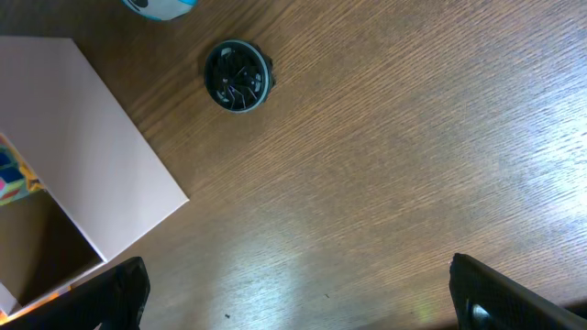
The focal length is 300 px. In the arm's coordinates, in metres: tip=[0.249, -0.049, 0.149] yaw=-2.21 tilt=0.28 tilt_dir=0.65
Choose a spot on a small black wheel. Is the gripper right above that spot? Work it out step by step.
Small black wheel: pixel (239, 82)
Spot straight below the gripper: (346, 141)
Gap right in the image ≈ -0.080 m
Gap up in the image ≈ 0.047 m
Image right, in the arm's axes = (cos(yaw), sin(yaw)) = (cos(-2.21), sin(-2.21)) = (-0.597, -0.803)
Image up, in the arm's axes = (-sin(yaw), cos(yaw)) = (0.803, -0.597)
Move = gap right × image right + gap up × image up = -0.080 × (-0.597, -0.803) + 0.047 × (0.803, -0.597) = (0.086, 0.036) m
New position = tip + move = (0.249, -0.049) + (0.086, 0.036) = (0.335, -0.013) m
Length of the move = √(0.086² + 0.036²) = 0.093 m
Lined up (within 0.02 m)? 0.093 ≥ 0.02, so no
